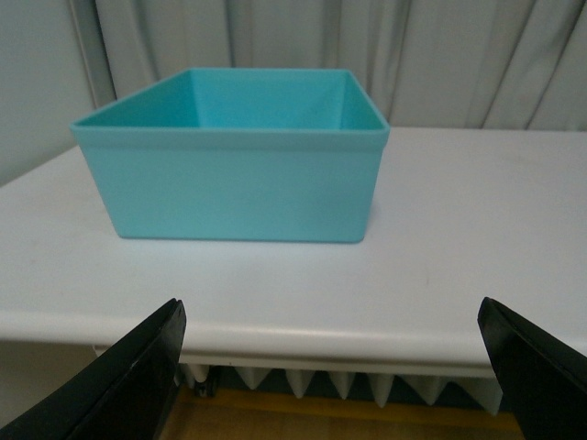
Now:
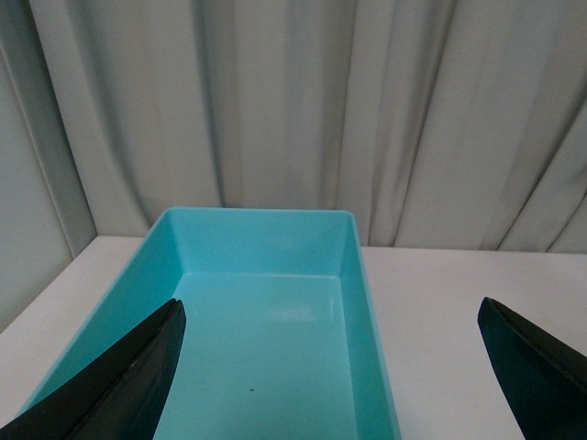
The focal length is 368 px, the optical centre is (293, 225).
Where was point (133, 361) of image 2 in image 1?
on the gripper
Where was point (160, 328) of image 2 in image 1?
on the gripper
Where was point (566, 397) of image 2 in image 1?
on the gripper
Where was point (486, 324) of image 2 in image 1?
on the gripper
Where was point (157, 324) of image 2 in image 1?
on the gripper
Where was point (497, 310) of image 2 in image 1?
on the gripper
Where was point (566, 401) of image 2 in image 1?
on the gripper
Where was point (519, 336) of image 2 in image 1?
on the gripper
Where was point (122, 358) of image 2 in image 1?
on the gripper
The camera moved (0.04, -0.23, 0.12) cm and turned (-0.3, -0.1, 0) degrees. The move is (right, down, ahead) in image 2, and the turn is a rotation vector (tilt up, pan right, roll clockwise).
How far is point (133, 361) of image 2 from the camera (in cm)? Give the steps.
In image 1: it moves with the camera, so can't triangulate
Estimated depth ≈ 7.4 cm
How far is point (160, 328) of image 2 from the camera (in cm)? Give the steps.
In image 1: it moves with the camera, so can't triangulate
Estimated depth ≈ 8.4 cm
